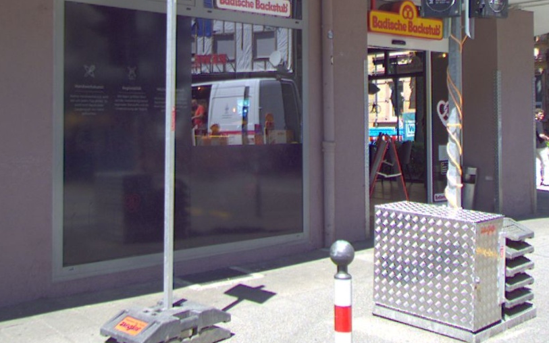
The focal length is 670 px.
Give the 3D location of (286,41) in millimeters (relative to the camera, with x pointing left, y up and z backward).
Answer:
(-117, 1293, -6850)

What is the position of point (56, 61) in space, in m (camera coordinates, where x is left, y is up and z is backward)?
(1.74, 0.84, -5.16)

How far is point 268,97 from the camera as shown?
7059mm

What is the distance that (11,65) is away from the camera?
16.1ft

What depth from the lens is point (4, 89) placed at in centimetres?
488

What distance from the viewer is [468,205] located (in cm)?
976

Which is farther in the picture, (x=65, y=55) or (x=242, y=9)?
(x=242, y=9)

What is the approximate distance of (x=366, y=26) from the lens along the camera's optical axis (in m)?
8.36

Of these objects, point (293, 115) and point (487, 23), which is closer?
point (293, 115)

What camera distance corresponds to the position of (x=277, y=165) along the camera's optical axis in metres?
6.91

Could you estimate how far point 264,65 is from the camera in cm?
706

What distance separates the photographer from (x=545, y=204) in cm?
1153

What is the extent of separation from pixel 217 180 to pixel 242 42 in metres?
1.81

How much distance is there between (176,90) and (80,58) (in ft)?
50.4

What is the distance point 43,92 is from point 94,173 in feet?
2.50

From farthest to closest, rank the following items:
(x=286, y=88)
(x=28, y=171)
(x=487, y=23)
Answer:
(x=487, y=23)
(x=286, y=88)
(x=28, y=171)

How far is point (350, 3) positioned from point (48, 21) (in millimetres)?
3574

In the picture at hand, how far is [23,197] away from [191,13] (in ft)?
7.38

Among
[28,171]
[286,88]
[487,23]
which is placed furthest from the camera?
[487,23]

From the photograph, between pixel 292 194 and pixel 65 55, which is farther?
pixel 292 194

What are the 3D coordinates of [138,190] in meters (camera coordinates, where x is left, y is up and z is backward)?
(1.18, -0.15, -5.76)

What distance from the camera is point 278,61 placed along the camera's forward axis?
6.88 meters

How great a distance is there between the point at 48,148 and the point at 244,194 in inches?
81.7
